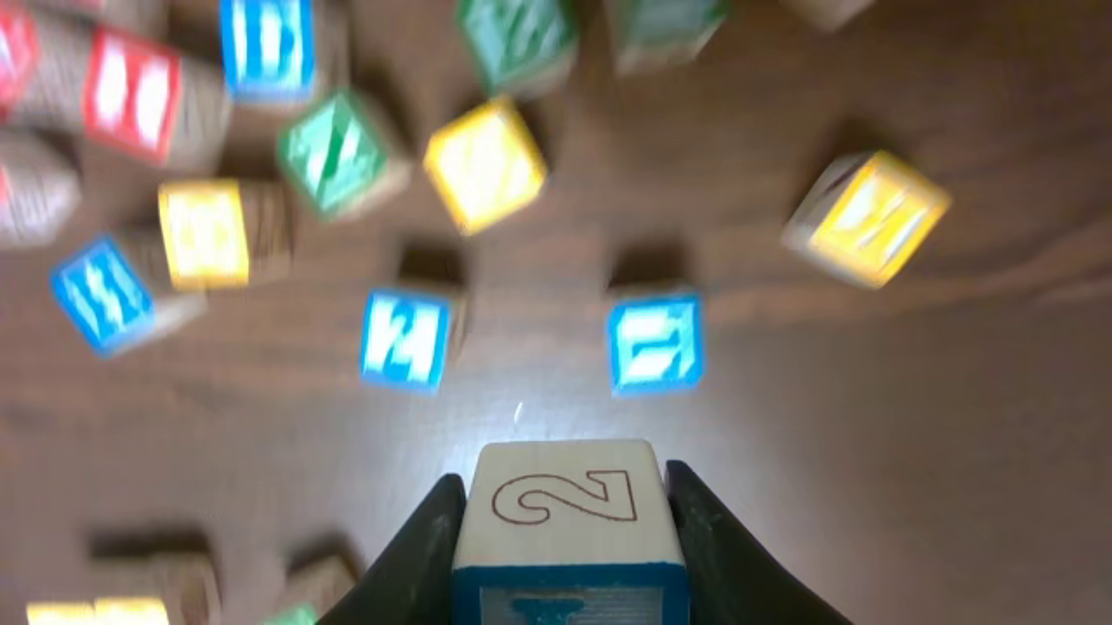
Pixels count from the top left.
<question>How about the blue cube at 657,356, does it exceed 2 inches across? Reply YES or NO.</question>
<answer>NO</answer>
<question>Does a 0.7 inches opening suffice to grasp the yellow cube at 483,164 across its width? Reply YES or NO.</question>
<answer>NO</answer>
